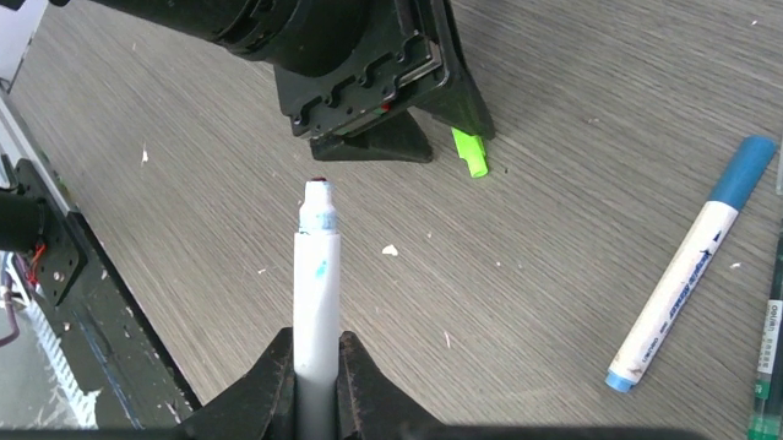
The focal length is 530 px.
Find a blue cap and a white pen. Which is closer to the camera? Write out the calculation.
Blue cap: at (755, 152), depth: about 22.0 cm
White pen: at (315, 266), depth: about 10.3 cm
Depths: 10.3 < 22.0
Answer: white pen
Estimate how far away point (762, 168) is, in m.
0.22
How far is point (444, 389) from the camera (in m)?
0.30
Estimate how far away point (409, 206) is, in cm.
32.3
